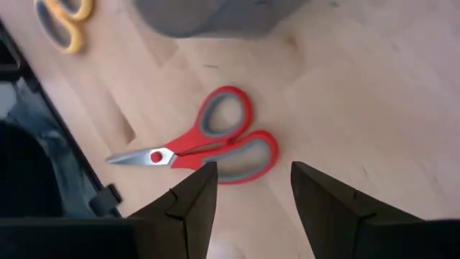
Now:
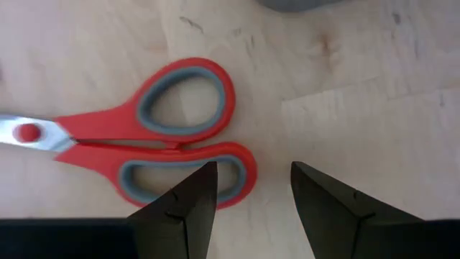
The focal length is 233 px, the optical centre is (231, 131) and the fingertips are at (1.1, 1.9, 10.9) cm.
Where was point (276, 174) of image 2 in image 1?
[294, 141]
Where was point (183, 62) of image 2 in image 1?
[214, 92]
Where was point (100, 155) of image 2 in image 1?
[191, 159]
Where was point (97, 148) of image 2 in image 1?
[188, 156]
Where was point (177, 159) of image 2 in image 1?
[231, 148]
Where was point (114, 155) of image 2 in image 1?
[197, 157]
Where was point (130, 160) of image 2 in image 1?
[206, 157]
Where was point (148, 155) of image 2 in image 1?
[214, 152]
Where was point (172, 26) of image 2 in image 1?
[201, 72]
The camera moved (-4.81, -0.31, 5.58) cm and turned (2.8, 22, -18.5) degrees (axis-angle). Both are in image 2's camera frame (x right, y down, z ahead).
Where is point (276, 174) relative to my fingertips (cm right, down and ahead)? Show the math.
Match in image 1: (294, 141)
Lens distortion: small
Without the rotation = (294, 141) rotated by (-2.8, -22, 18.5) degrees = (196, 157)
Disparity in x = 196 - 276 = -80 px
Pixels from centre = 196 - 231 = -35 px
Depth = (focal length · move right - pixels from centre · move ahead) / disparity = (233 · (-4.81) - (-35) · 5.58) / (-80) = (-1120.73 - (-195.3)) / (-80) = -925.43 / (-80) = 11.6 cm
Right of the camera = (x - centre x) · depth / focal length = (276 - 231) · 11.6 / 233 = 2.2 cm
Down from the camera = (y - centre y) · depth / focal length = (174 - 131) · 11.6 / 233 = 2.1 cm
Offset = (right, down, depth) - fingertips = (2.2, 2.1, 11.6) - (1.1, 1.9, 10.9) = (1.1, 0.2, 0.7) cm
Would the fingertips close on that exact spot? maybe
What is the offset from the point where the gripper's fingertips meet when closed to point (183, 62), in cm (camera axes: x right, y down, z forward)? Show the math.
Match in image 1: (214, 92)
Lens distortion: small
Without the rotation = (214, 92) rotated by (-2.8, -22, 18.5) degrees = (132, 81)
Disparity in x = 132 - 183 = -51 px
Pixels from centre = 132 - 231 = -99 px
Depth = (focal length · move right - pixels from centre · move ahead) / disparity = (233 · (-4.81) - (-99) · 5.58) / (-51) = (-1120.73 - (-552.42)) / (-51) = -568.31 / (-51) = 11.1 cm
Right of the camera = (x - centre x) · depth / focal length = (183 - 231) · 11.1 / 233 = -2.3 cm
Down from the camera = (y - centre y) · depth / focal length = (62 - 131) · 11.1 / 233 = -3.3 cm
Offset = (right, down, depth) - fingertips = (-2.3, -3.3, 11.1) - (1.1, 1.9, 10.9) = (-3.4, -5.2, 0.2) cm
Would the fingertips close on that exact spot? no
